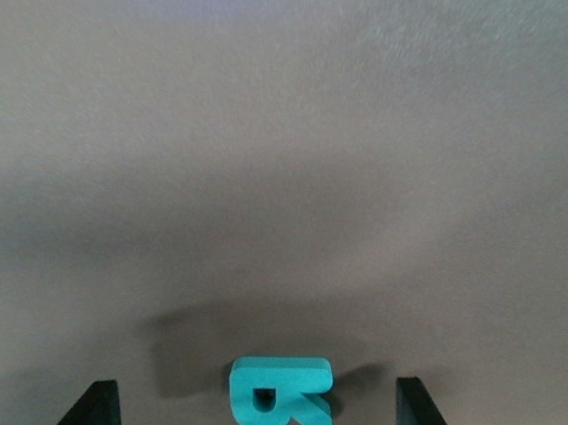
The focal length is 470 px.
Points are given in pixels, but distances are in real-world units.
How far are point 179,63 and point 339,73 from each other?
48mm

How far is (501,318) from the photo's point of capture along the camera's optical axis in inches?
6.08

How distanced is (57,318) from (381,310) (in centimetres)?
11.1

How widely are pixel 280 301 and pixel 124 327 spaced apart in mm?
55

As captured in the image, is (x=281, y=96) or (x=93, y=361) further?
(x=93, y=361)

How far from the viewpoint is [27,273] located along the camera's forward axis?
0.160 meters

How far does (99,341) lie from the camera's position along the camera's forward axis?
164mm

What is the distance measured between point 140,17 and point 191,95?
0.027 metres

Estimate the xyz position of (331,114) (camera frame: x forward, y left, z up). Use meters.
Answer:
(0.142, -0.014, 0.030)

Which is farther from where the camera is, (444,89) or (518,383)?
(518,383)

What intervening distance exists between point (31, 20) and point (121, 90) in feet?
0.109

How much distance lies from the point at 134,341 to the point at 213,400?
35 mm

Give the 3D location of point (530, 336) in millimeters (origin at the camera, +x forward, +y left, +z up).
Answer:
(155, -83, -42)

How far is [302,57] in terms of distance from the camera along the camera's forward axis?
0.139 meters

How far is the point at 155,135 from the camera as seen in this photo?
147 mm

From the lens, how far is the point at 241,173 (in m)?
0.148

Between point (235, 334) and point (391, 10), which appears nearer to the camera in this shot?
point (391, 10)

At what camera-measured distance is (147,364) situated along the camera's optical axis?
0.165m

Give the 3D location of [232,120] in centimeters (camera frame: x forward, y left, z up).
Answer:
(14.4, 1.6, 2.8)

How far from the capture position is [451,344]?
157 millimetres

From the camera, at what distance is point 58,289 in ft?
0.526
